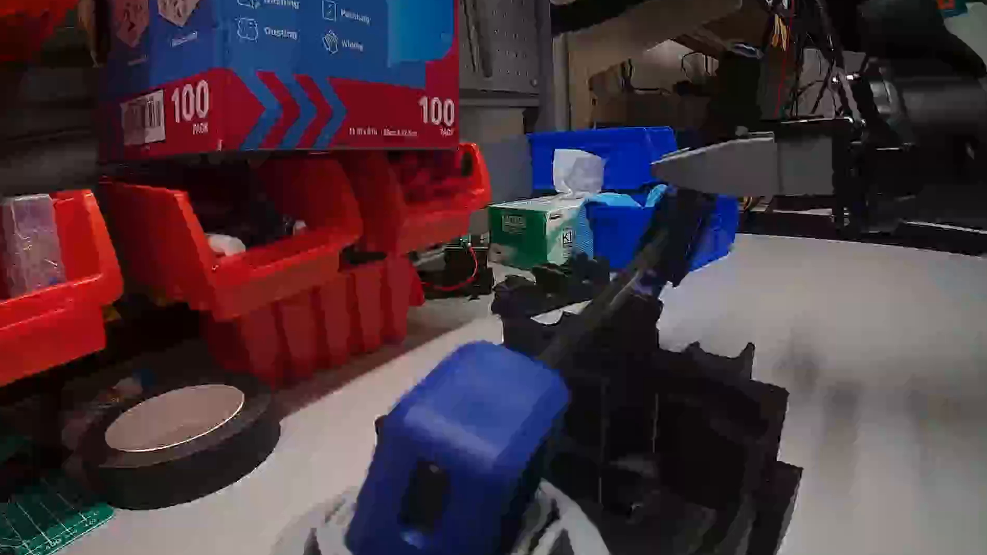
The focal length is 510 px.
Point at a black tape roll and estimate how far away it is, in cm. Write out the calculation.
Position in the image: (170, 446)
Edge pixels: (83, 471), (275, 411)
Apparent span = sqrt((275 - 83)^2 + (471 - 411)^2) = 201 px
True span: about 10.2 cm
Depth = focal length * true span / apparent span = 510 * 10.2 / 201 = 25.9 cm
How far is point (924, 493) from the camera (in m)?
0.19
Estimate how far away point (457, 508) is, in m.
0.08
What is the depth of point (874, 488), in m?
0.20
